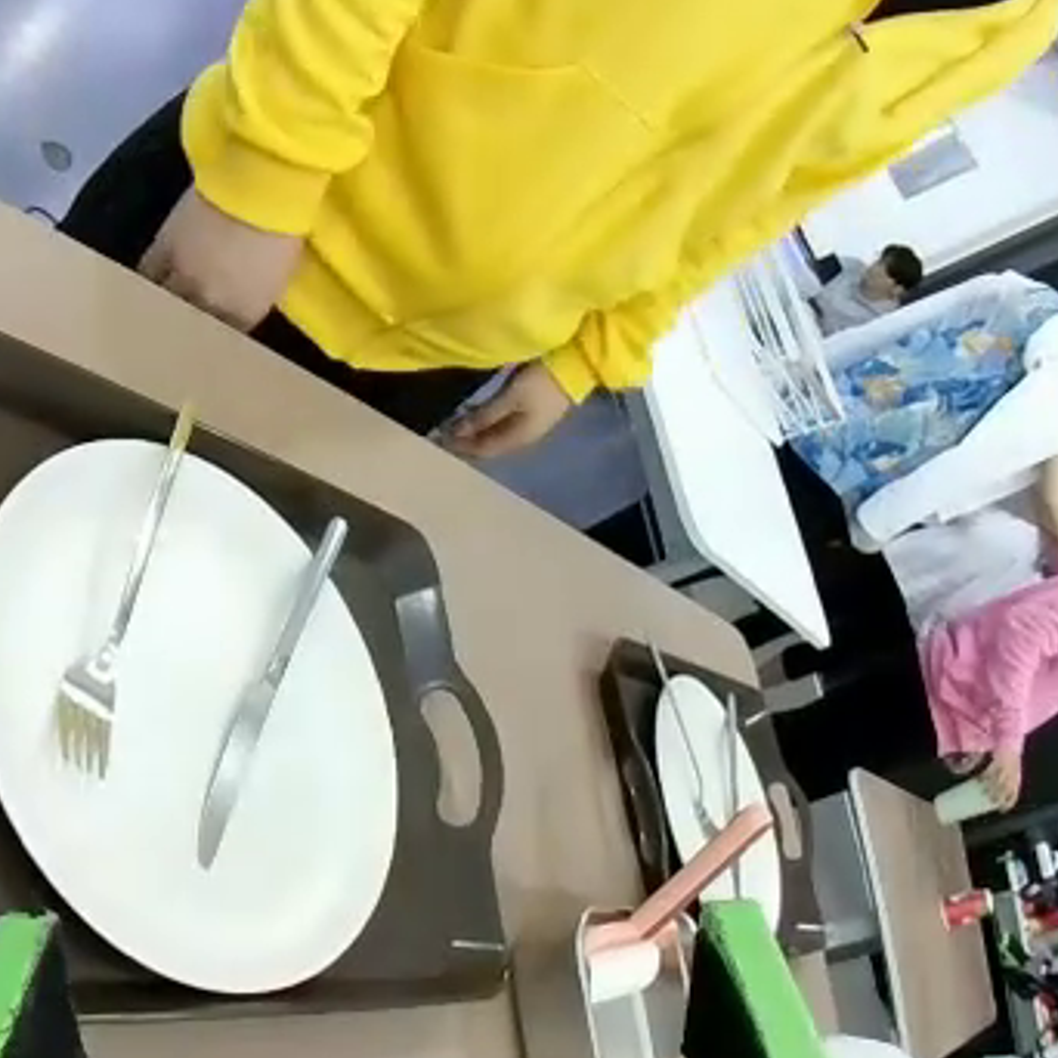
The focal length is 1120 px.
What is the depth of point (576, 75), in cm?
59.8
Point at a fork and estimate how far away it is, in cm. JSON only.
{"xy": [81, 709], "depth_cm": 44.9}
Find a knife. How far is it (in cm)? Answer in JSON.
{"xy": [239, 740], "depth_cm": 51.2}
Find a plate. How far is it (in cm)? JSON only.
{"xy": [249, 926], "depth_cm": 47.1}
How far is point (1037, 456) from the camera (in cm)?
178.9
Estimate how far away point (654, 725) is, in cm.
91.5
